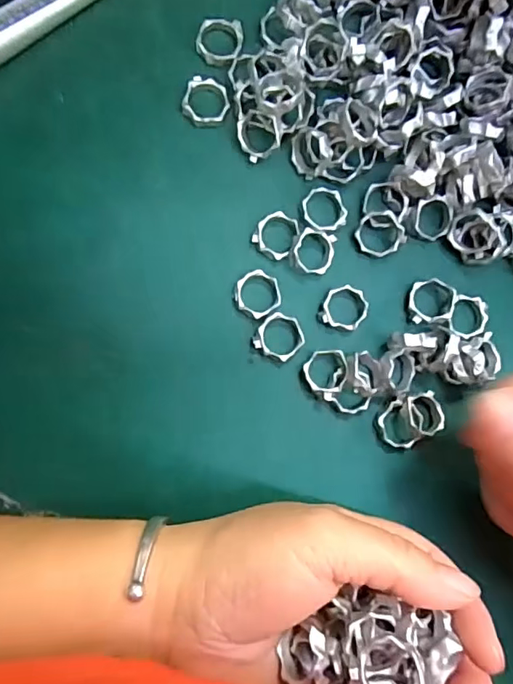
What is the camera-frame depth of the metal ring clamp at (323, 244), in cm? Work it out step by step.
Edge pixels: (320, 231), (306, 274)
Real size parallel to the image plane ≈ 2.1 cm
Size in the image = √((320 - 306)² + (274 - 231)²) = 45 px
Focal length ≈ 510 px
Depth = focal length × real size / size in the image = 510 × 2.1 / 45 = 23.8 cm
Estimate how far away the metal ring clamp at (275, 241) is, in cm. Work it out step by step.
Edge pixels: (284, 213), (264, 255)
Real size parallel to the image plane ≈ 2.2 cm
Size in the image = √((284 - 264)² + (255 - 213)²) = 47 px
Depth = focal length × real size / size in the image = 510 × 2.2 / 47 = 23.9 cm
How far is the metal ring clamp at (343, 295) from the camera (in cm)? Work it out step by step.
Edge pixels: (319, 308), (368, 308)
Real size parallel to the image plane ≈ 2.3 cm
Size in the image = 368 - 319 = 49 px
Depth = focal length × real size / size in the image = 510 × 2.3 / 49 = 23.9 cm
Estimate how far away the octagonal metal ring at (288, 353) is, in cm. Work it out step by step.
Edge pixels: (295, 318), (263, 355)
Real size parallel to the image plane ≈ 2.2 cm
Size in the image = √((295 - 263)² + (355 - 318)²) = 49 px
Depth = focal length × real size / size in the image = 510 × 2.2 / 49 = 22.9 cm
